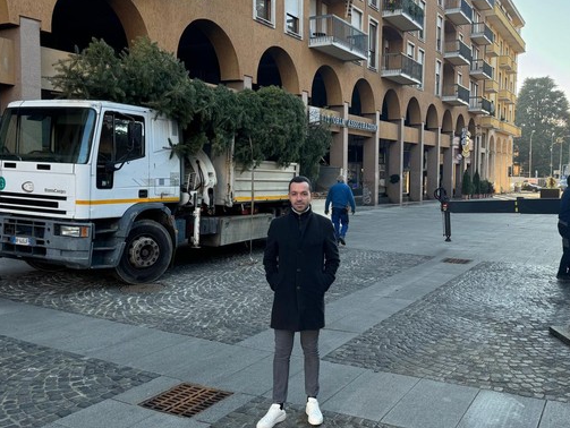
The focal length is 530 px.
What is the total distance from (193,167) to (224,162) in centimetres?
75

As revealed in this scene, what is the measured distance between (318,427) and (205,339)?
2452mm

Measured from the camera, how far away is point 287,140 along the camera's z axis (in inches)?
479

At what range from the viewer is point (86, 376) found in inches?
199

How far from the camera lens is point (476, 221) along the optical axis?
2186cm

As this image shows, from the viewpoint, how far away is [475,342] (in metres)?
5.94

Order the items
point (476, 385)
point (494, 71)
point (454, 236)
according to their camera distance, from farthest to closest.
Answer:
point (494, 71) > point (454, 236) > point (476, 385)

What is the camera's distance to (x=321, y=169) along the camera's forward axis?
627 inches

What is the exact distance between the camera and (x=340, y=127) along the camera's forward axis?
83.2ft

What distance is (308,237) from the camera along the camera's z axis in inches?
155

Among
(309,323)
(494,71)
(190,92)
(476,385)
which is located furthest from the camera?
(494,71)

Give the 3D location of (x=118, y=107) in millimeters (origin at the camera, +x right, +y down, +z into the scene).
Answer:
(-2645, -1713, 8650)

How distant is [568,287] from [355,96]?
2425cm

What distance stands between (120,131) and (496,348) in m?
6.39

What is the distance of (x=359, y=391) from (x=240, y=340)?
6.13ft

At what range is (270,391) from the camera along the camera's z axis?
466 cm

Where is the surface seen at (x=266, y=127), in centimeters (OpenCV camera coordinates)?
(-38, -189, 1157)

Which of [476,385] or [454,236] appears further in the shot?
[454,236]

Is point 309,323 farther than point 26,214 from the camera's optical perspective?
No

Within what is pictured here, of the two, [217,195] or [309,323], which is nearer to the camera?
[309,323]

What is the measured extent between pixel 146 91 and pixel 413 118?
28698mm

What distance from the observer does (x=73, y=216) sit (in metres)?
7.98

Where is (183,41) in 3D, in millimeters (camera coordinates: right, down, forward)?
(-4021, -6861, 21244)
